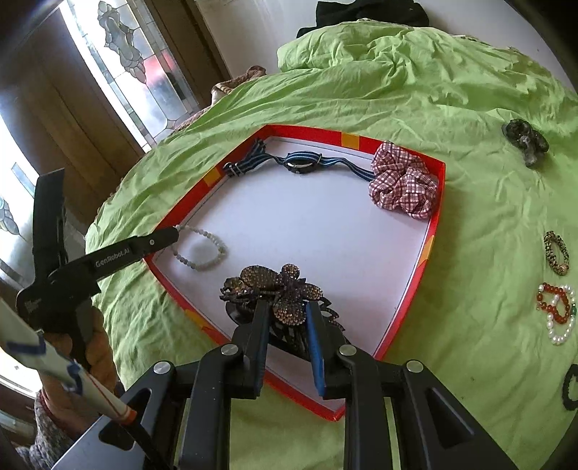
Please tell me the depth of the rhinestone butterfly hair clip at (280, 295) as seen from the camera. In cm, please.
12.4 centimetres
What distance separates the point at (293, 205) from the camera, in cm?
23.5 centimetres
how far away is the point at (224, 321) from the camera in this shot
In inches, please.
7.2 inches
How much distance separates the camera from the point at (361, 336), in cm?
14.8 centimetres
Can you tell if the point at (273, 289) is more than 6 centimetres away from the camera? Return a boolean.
true
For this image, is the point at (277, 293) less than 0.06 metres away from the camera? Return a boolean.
false
